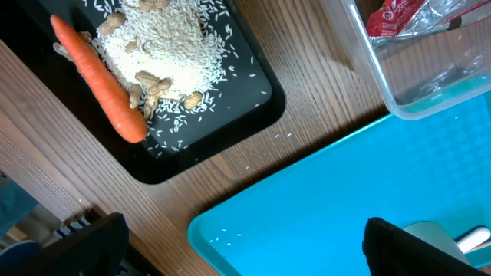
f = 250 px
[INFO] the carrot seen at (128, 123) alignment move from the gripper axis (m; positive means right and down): -0.12, 0.03
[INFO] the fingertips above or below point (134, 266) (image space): above
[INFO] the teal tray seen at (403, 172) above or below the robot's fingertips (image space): above
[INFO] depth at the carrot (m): 0.26
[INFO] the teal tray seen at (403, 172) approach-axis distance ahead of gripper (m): 0.19
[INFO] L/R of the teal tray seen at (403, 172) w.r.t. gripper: right
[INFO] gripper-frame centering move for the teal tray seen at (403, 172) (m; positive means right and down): 0.20, 0.10
